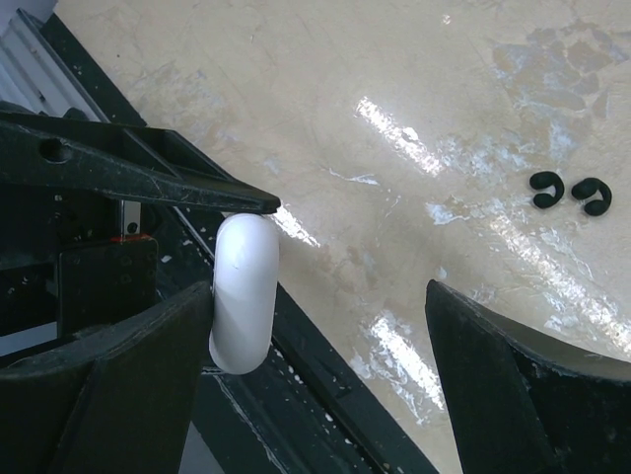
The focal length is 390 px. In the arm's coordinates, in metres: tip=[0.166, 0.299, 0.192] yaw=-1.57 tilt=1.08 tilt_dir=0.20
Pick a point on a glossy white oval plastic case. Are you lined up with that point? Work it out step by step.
Glossy white oval plastic case: at (246, 251)
Where the gripper would land if lowered straight down: (397, 298)
Error right in the image ≈ -0.022 m
Error up in the image ≈ 0.013 m
Image right, in the arm's axes = (cos(yaw), sin(yaw)) = (cos(-1.57), sin(-1.57)) = (0.001, -1.000)
Image up, in the arm's axes = (-sin(yaw), cos(yaw)) = (1.000, 0.001)
Move = error right × image right + error up × image up = -0.022 × (0.001, -1.000) + 0.013 × (1.000, 0.001) = (0.013, 0.022) m
Goal = tip + move = (0.166, 0.299) + (0.013, 0.022) = (0.179, 0.321) m
Length of the move = √(0.013² + 0.022²) = 0.026 m
Lined up (within 0.02 m)? 0.026 ≥ 0.02, so no
